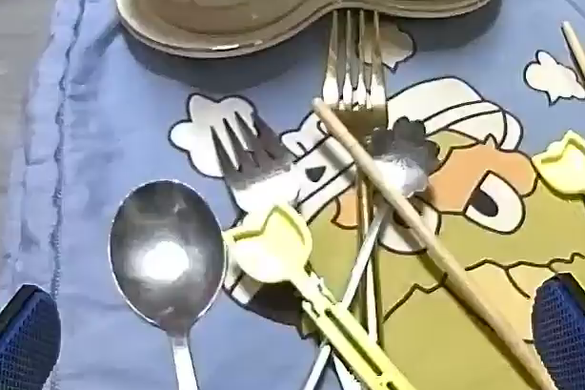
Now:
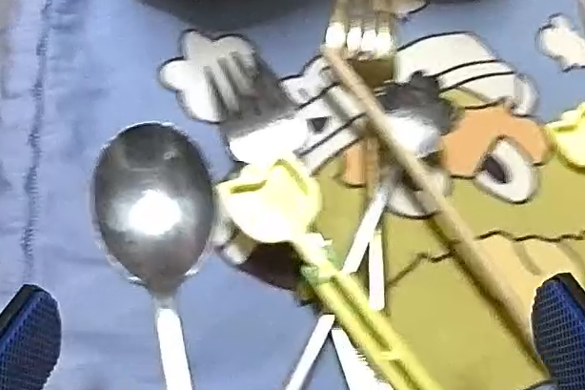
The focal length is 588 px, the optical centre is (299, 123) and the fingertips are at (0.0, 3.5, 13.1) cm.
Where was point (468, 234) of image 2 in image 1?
[457, 266]
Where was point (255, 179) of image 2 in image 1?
[255, 227]
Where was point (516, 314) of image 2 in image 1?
[508, 337]
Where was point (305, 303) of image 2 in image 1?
[307, 336]
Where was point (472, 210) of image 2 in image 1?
[461, 243]
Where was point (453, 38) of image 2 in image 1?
[441, 83]
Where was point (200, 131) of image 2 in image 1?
[207, 185]
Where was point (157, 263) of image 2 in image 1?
[171, 306]
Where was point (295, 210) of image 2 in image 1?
[291, 252]
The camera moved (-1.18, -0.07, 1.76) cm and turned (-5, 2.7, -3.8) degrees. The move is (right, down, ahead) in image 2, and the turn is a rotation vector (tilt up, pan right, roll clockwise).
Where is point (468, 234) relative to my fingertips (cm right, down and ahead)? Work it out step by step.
Same point in image 1: (457, 266)
Lens distortion: small
With the camera's turn undone = (457, 266) rotated by (5, -2.7, 3.8) degrees = (417, 220)
Shift in x = 417 − 468 = -51 px
Pixels from centre = 417 − 299 = 118 px
Depth = (focal length × move right − pixels from centre × move ahead) / shift = (588 × (-1.18) − 118 × 1.76) / (-51) = (-693.84 − 207.68) / (-51) = -901.52 / (-51) = 17.7 cm
Right of the camera ≈ 5.3 cm
Down from the camera ≈ 3.5 cm
Offset = (right, down, depth) − fingertips = (5.3, 3.5, 17.7) − (0.0, 3.5, 13.1) = (5.3, 0.0, 4.6) cm
Between the fingers? no
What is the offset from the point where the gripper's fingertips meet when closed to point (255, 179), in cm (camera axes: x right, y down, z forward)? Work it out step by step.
Same point in image 1: (255, 227)
Lens distortion: small
With the camera's turn undone = (255, 227) rotated by (5, -2.7, 3.8) degrees = (223, 171)
Shift in x = 223 − 255 = -32 px
Pixels from centre = 223 − 299 = -76 px
Depth = (focal length × move right − pixels from centre × move ahead) / shift = (588 × (-1.18) − (-76) × 1.76) / (-32) = (-693.84 − (-133.76)) / (-32) = -560.08 / (-32) = 17.5 cm
Right of the camera = (x − centre x) × depth / focal length = (255 − 299) × 17.5 / 588 = -1.3 cm
Down from the camera = (y − centre y) × depth / focal length = (179 − 123) × 17.5 / 588 = 1.7 cm
Offset = (right, down, depth) − fingertips = (-1.3, 1.7, 17.5) − (0.0, 3.5, 13.1) = (-1.3, -1.8, 4.4) cm
Between the fingers? no
